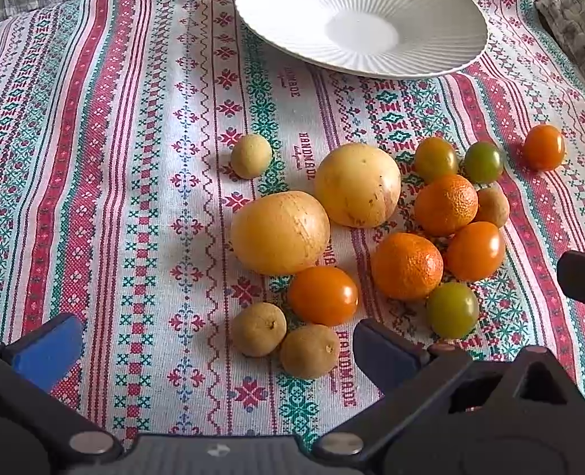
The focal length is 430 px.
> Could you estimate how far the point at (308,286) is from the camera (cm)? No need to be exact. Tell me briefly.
About 21 centimeters from the camera.
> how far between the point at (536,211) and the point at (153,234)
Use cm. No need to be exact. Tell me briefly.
Best guess: 25 centimeters.
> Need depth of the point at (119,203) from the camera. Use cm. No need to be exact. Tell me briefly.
It's about 25 centimeters away.
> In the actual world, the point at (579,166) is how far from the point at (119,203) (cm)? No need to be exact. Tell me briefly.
Around 34 centimeters, point to point.
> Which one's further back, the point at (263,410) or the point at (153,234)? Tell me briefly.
The point at (153,234) is farther.
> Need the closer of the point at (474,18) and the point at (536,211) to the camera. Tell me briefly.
Going with the point at (536,211).
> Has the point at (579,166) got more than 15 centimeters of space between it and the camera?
Yep
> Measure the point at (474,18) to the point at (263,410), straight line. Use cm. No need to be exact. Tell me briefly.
I'd say 34 centimeters.
